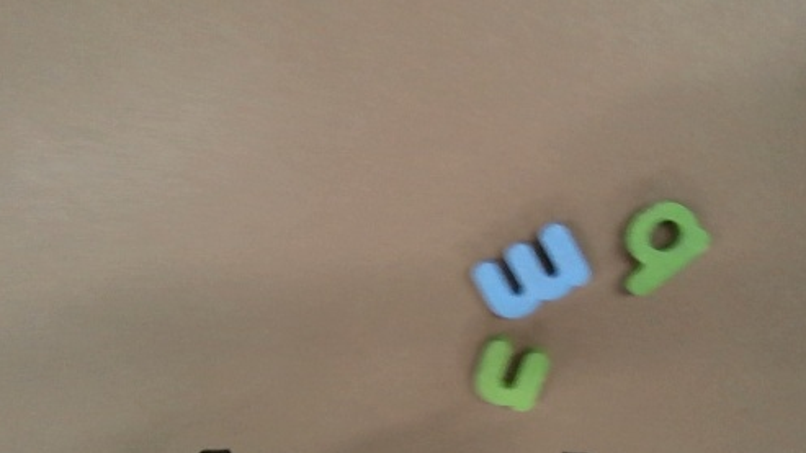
If your eyes travel up the frame, which of the blue letter at (532, 270) or the small green letter at (512, 373) is the final one they meet?
Answer:
the blue letter
If the image is read out row by row starting from the top, is the blue letter at (532, 270) reached after the small green letter at (512, 373)?
Answer:
no
If a pan meant to centre the blue letter at (532, 270) went the wrong way, which edge of the view would the blue letter at (532, 270) drift toward, right or left?
Answer:
right
